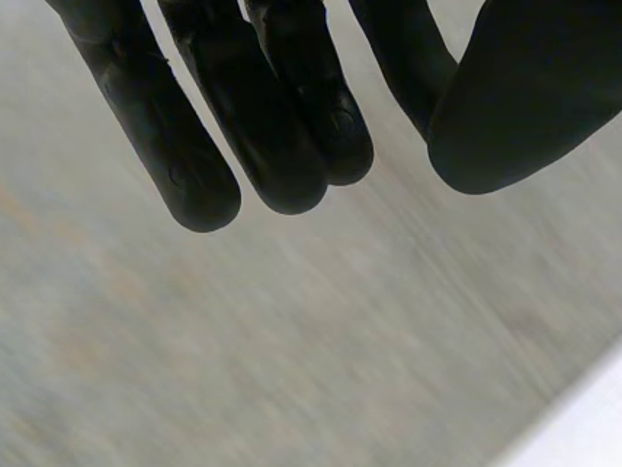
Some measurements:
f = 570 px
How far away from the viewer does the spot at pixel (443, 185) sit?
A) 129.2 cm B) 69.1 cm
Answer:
B)
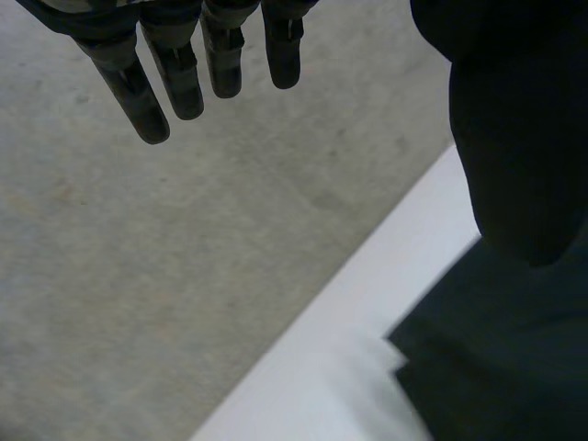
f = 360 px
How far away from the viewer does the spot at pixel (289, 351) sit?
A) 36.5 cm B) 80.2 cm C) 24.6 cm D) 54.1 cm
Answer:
D)
